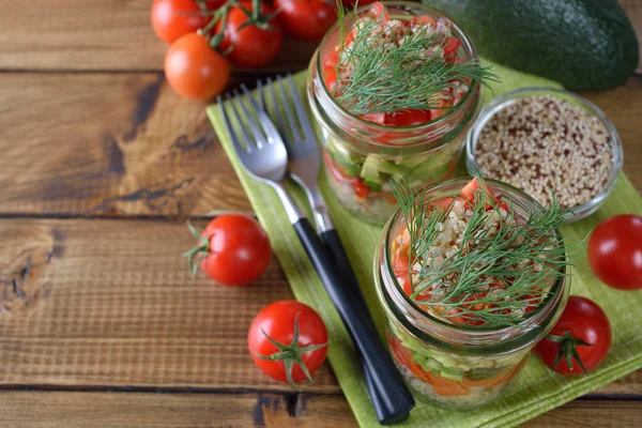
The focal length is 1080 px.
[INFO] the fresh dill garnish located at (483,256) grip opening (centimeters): 7
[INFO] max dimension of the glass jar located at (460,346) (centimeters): 10
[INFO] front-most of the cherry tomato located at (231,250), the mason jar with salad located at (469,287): mason jar with salad
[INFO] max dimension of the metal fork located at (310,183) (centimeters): 20
